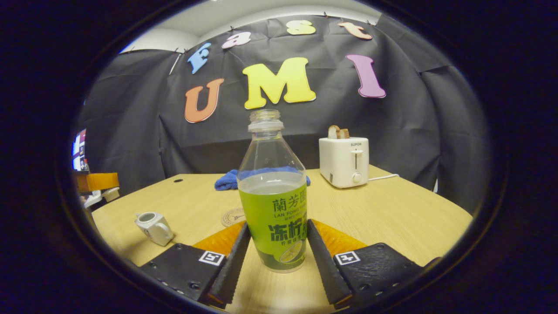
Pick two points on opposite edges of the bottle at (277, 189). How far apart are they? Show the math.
True size ≈ 5.8 cm
Opposite edges: (240, 198), (307, 183)
Size in pixels = √((307 - 240)² + (198 - 183)²) = 69 px
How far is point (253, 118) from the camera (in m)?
0.118
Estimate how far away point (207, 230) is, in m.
0.221
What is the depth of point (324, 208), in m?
0.296
